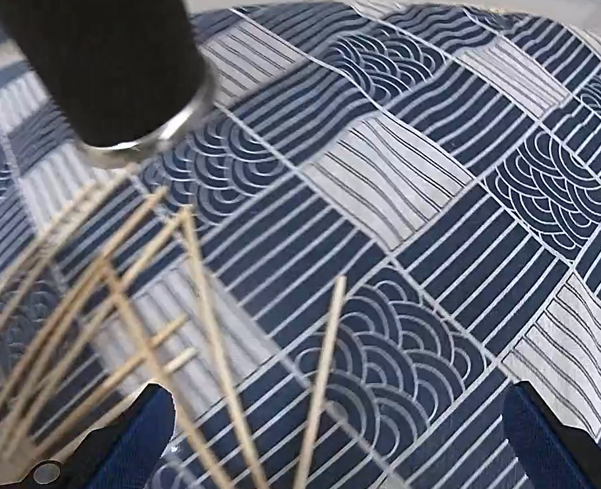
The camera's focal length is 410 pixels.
Which one is more distant from the lens: the spot at pixel [61, 479] or the spot at pixel [98, 230]?
Answer:
spot at pixel [98, 230]
Camera distance of the spot at pixel [596, 12] in m?
Answer:
0.319
The spot at pixel [460, 342] and the spot at pixel [61, 479]: distance in m?
Answer:
0.175
From the camera, how far is the spot at pixel [265, 475] in m?
Answer:
0.164
